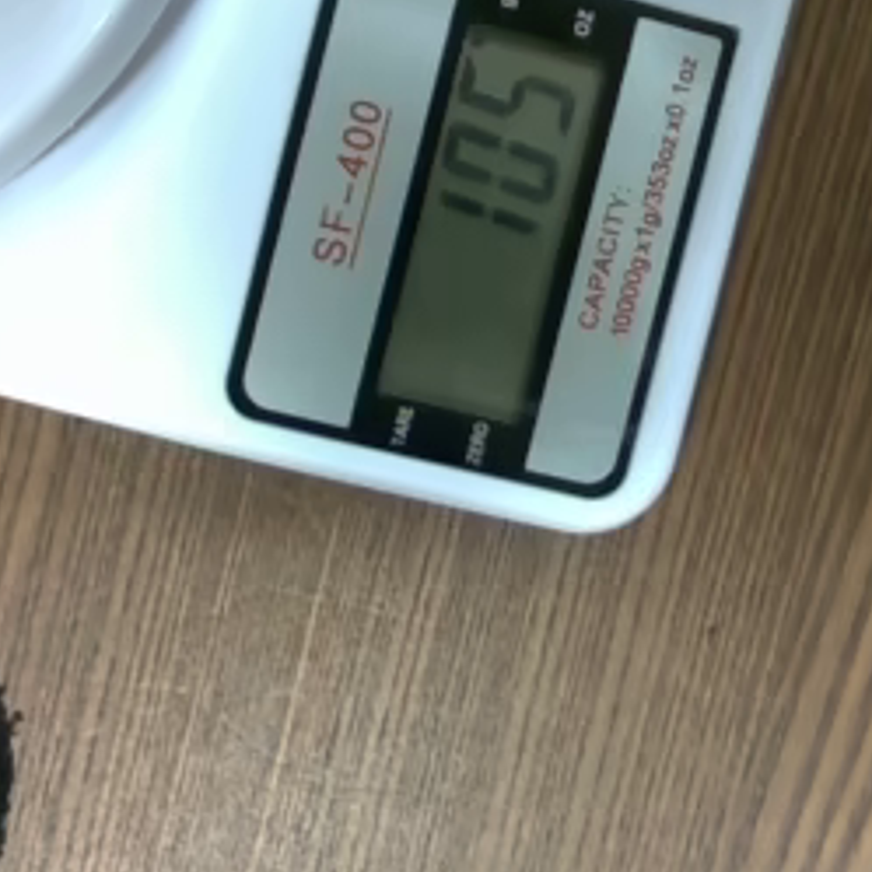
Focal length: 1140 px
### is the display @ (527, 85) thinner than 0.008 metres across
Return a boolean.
False

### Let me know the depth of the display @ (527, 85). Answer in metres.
0.154 metres

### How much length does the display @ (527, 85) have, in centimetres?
5.1 centimetres

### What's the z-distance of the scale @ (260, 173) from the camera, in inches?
5.9 inches

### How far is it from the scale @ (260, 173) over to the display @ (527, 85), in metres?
0.037 metres

